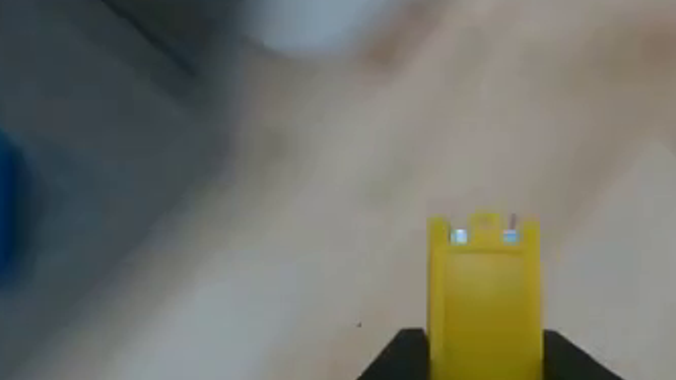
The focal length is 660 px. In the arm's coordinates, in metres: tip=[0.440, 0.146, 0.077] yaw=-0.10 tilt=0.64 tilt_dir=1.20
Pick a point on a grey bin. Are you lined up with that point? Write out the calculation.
Grey bin: pixel (1, 96)
Spot straight below the gripper: (491, 359)
Offset right in the picture ≈ -0.117 m
Offset up in the picture ≈ 0.079 m
Picture right, in the arm's axes = (cos(yaw), sin(yaw)) = (cos(-0.10), sin(-0.10)) = (0.995, -0.100)
Picture up, in the arm's axes = (-sin(yaw), cos(yaw)) = (0.100, 0.995)
Move = offset right × picture right + offset up × picture up = -0.117 × (0.995, -0.100) + 0.079 × (0.100, 0.995) = (-0.109, 0.090) m
Goal = tip + move = (0.440, 0.146) + (-0.109, 0.090) = (0.331, 0.236) m
Distance to move = √((-0.109)² + 0.090²) = 0.141 m
Lined up (within 0.02 m)? 0.141 ≥ 0.02, so no
